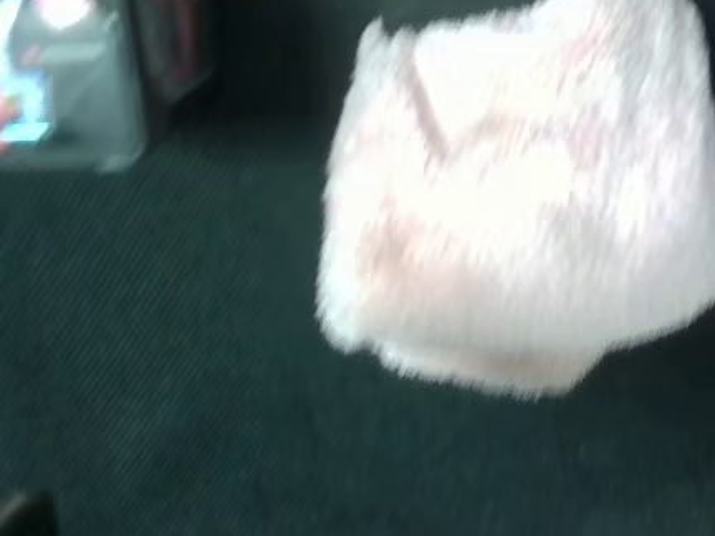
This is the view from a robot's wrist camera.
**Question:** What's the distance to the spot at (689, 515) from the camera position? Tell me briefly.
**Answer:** Depth: 31.5cm.

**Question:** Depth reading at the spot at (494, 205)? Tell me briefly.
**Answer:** About 20.1cm from the camera.

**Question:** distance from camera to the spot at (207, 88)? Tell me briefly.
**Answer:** Roughly 26.8cm.

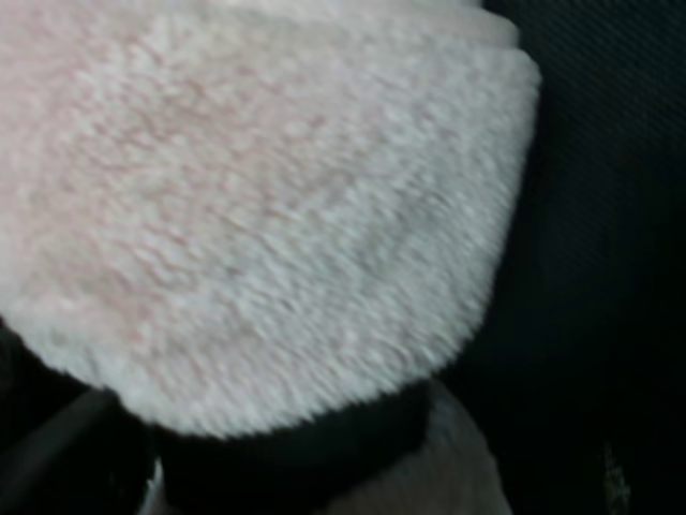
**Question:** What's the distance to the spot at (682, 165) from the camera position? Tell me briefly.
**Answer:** Depth: 16.3cm.

